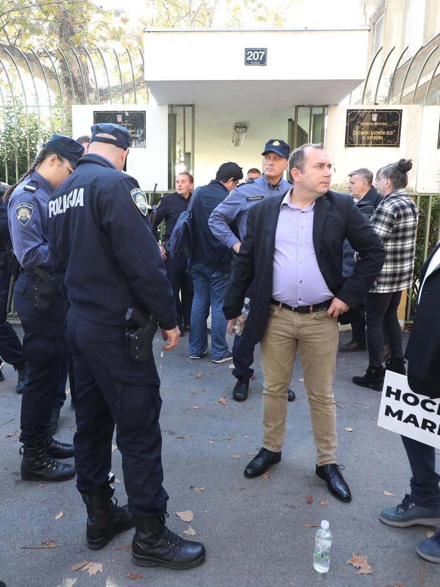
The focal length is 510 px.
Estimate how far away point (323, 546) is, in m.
2.520
